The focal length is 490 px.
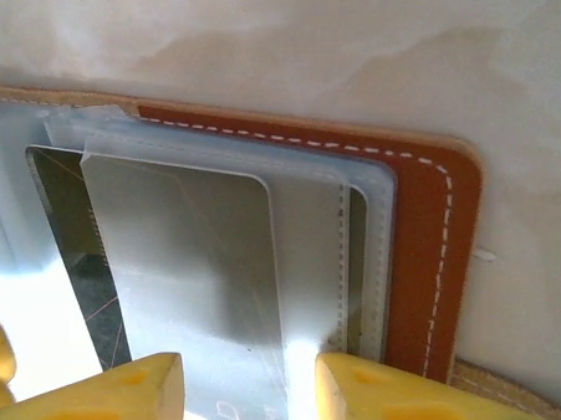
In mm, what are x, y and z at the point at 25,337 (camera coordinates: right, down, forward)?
(-74, 37, 139)

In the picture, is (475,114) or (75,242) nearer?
(475,114)

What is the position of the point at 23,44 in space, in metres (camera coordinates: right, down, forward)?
(-0.053, -0.034, 0.095)

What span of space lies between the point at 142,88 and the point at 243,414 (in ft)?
0.24

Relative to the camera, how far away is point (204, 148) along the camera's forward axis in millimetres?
78

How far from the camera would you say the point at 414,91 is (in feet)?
0.22

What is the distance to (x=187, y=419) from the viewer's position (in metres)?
0.12

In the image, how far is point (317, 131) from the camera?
0.07m

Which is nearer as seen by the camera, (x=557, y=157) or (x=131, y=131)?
(x=557, y=157)

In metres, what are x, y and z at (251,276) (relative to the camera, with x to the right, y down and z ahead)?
(-0.005, 0.012, 0.086)

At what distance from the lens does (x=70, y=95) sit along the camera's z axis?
95mm

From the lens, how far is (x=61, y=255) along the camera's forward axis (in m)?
0.11

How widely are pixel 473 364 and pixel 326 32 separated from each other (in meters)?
0.06

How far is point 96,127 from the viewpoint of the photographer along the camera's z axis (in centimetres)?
8.6

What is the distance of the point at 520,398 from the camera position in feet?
0.27

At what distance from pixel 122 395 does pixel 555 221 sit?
2.59 inches

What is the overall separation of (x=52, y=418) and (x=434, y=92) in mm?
69

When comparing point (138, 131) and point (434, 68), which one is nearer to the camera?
point (434, 68)

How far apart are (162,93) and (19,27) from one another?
36 millimetres

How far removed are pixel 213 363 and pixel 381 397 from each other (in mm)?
42

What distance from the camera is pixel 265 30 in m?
0.07
